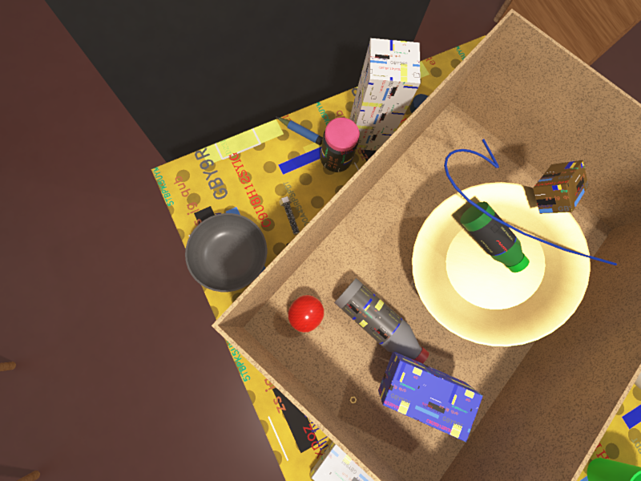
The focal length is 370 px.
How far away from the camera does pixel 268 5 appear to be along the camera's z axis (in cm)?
71.0

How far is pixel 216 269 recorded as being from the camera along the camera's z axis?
63.7cm

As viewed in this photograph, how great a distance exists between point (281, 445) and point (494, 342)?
362 millimetres

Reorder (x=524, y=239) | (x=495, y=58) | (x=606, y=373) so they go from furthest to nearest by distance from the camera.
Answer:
(x=495, y=58), (x=524, y=239), (x=606, y=373)

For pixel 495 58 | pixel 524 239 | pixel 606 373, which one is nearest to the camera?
pixel 606 373

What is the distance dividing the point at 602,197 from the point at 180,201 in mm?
756

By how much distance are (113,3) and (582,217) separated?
88.9cm

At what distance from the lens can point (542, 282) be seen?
1.809 ft

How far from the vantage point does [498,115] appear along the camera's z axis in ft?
2.281

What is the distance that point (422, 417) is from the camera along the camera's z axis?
50.8cm

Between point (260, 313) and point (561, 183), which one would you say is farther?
point (260, 313)

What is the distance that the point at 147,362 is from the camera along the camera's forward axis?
1.370 meters

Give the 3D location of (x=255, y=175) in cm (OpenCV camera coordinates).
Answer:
(-12.0, -11.9, 68.7)

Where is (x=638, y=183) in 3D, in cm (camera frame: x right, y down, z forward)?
(51.5, -9.1, 60.4)

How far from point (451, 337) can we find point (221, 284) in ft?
1.312

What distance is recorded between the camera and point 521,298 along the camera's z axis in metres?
0.559

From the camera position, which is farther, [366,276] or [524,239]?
[366,276]

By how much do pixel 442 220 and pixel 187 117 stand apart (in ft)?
2.158

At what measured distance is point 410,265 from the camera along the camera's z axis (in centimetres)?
66.4

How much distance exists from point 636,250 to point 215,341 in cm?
126.2

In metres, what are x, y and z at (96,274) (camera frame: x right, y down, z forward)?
(-0.859, 0.131, 1.432)

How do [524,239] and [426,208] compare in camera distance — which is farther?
[426,208]

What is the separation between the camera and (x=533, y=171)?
72.6 centimetres
